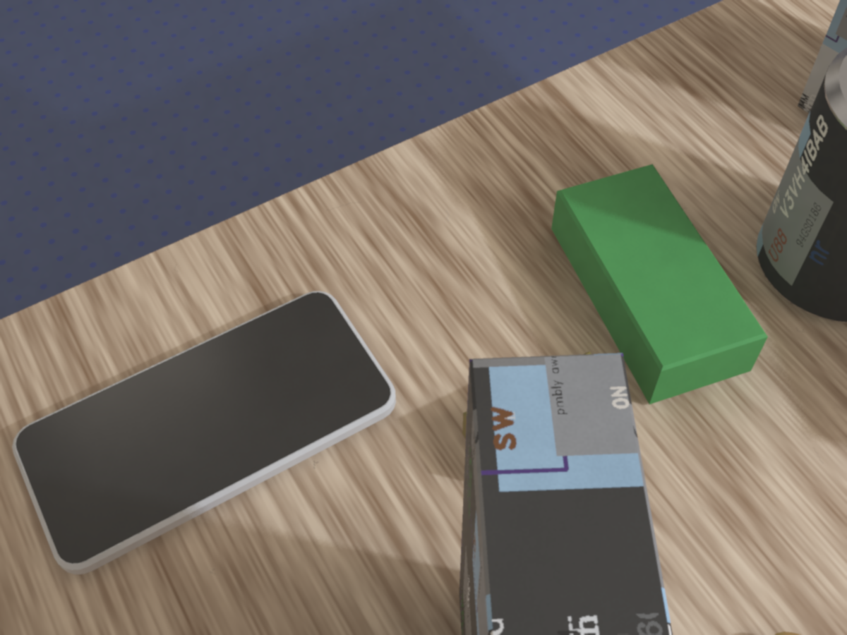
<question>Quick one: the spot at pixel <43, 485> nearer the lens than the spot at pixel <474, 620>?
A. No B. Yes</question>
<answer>A. No</answer>
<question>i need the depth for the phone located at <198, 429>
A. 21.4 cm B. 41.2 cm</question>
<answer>B. 41.2 cm</answer>
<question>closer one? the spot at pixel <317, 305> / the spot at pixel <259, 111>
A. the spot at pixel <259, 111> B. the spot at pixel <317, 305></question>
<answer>B. the spot at pixel <317, 305></answer>
